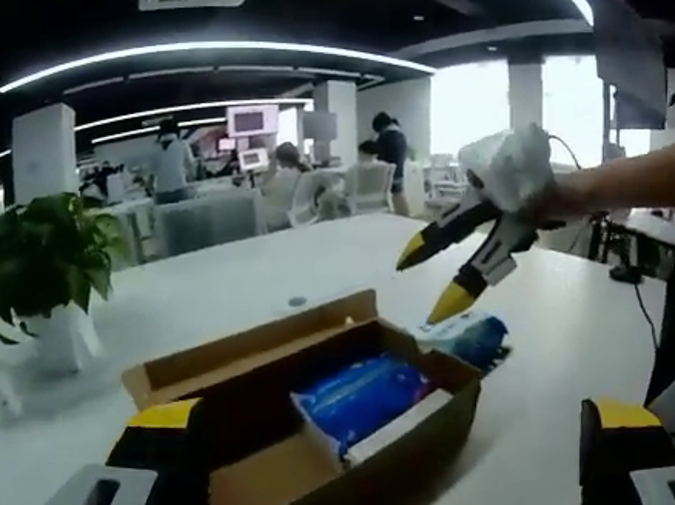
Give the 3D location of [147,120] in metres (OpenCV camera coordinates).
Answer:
(-3.970, -2.643, 5.451)

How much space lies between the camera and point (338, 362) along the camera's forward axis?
14.24 inches

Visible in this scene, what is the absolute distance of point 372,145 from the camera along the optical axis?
3595 mm

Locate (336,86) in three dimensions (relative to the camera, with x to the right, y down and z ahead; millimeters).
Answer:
(-121, -3423, 6185)

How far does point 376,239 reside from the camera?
3.386 ft

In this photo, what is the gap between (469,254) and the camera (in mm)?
834

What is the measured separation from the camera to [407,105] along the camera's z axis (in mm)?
5965

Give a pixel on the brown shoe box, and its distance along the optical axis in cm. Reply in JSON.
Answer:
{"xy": [345, 501], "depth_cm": 19.4}

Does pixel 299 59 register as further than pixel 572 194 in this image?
Yes

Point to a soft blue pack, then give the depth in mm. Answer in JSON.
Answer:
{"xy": [364, 393], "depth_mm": 301}

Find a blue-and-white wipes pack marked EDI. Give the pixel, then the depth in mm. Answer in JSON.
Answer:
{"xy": [478, 339], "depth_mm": 389}

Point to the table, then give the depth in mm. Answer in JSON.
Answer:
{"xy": [546, 491], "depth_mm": 196}

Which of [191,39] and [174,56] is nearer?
[191,39]

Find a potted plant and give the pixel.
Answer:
(37, 270)

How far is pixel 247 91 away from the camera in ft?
20.564

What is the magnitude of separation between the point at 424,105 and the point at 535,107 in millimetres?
2201

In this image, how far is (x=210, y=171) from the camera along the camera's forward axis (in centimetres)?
564.2

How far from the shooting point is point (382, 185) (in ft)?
10.908

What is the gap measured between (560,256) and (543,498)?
757 millimetres

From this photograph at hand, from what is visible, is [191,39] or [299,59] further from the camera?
[299,59]

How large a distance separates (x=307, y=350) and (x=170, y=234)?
1012mm

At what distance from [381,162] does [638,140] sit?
3.666 metres
